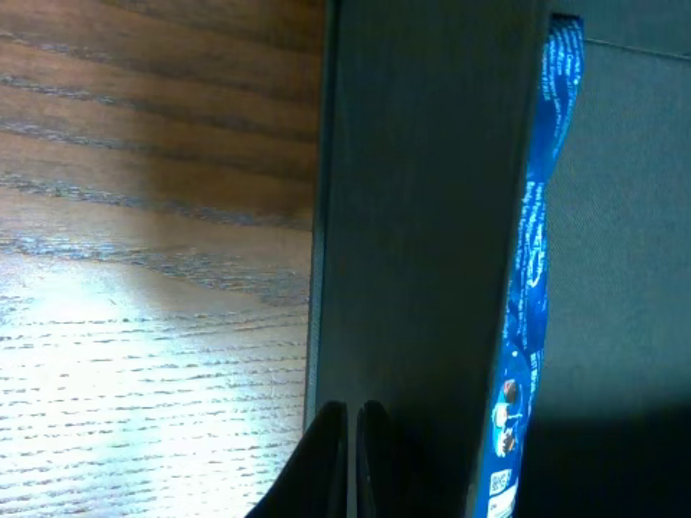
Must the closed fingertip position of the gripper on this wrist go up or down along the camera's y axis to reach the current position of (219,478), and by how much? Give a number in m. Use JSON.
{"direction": "down", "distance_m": 0.035}

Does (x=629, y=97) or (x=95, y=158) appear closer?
(x=95, y=158)

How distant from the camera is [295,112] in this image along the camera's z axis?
0.412 ft

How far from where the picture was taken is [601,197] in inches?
6.27

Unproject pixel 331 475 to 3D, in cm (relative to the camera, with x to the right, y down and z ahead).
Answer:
(-0.2, 3.1, 6.6)

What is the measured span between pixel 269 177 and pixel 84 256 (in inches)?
2.03

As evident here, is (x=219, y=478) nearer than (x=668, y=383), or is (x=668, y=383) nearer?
(x=219, y=478)

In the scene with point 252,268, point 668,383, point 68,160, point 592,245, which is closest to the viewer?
point 68,160

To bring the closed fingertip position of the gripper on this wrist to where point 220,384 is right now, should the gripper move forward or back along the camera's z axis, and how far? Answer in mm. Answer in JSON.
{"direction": "forward", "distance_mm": 43}

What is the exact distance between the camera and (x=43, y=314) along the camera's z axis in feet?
0.391

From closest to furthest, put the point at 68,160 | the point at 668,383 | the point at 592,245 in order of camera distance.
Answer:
1. the point at 68,160
2. the point at 592,245
3. the point at 668,383

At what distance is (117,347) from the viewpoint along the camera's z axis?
0.416 feet

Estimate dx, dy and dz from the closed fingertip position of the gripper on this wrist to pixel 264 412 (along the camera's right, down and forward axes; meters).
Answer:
(-0.025, 0.014, 0.050)

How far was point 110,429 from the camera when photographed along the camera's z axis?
132 mm

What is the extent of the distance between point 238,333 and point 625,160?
0.140 meters

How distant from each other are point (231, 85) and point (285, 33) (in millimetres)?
19

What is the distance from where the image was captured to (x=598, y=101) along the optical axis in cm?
14.9

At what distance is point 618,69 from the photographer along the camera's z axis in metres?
0.148

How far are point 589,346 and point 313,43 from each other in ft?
0.473

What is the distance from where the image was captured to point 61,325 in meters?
0.121

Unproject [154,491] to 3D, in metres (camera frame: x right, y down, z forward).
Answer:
(-0.058, 0.070, 0.141)

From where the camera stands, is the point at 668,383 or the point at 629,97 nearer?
the point at 629,97

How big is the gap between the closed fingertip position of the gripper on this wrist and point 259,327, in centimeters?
5.1

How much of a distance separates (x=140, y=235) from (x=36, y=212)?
0.078 ft

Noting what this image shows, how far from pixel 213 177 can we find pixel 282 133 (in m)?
0.022

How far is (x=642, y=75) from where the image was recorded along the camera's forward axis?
0.151 metres

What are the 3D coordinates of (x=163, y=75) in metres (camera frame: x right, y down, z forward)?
(-0.044, -0.045, 0.114)
